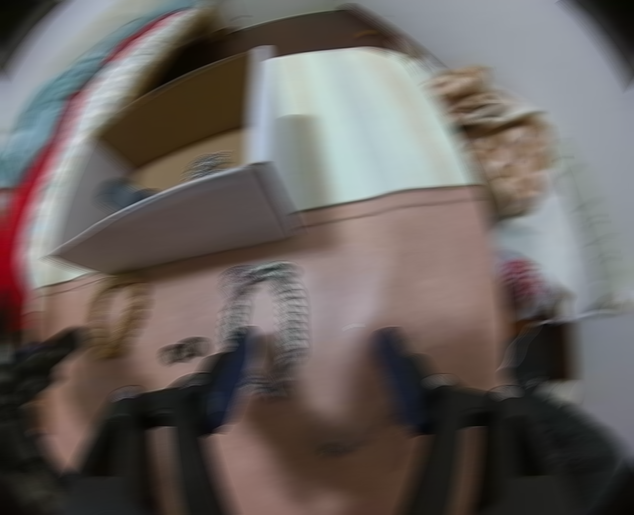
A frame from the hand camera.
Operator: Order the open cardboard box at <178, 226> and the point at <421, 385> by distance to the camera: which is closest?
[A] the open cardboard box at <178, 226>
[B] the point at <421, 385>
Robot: [B] the point at <421, 385>
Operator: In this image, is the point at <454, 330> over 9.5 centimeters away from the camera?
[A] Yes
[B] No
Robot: [A] Yes
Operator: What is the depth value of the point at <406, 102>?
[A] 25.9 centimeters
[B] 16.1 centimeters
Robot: [B] 16.1 centimeters
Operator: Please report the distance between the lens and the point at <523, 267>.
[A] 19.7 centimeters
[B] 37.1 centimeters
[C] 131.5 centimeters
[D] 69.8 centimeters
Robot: [B] 37.1 centimeters
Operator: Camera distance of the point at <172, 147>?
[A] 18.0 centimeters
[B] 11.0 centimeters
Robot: [A] 18.0 centimeters
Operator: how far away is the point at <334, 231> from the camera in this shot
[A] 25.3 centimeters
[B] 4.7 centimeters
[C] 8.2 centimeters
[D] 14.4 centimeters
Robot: [D] 14.4 centimeters
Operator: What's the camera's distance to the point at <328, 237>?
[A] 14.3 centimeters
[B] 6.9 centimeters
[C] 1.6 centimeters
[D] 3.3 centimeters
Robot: [A] 14.3 centimeters
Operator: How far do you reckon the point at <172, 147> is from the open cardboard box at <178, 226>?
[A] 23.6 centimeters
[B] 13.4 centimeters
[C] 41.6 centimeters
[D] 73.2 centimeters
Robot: [B] 13.4 centimeters
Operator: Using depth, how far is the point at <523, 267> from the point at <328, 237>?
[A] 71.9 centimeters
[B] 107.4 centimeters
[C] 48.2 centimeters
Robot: [C] 48.2 centimeters
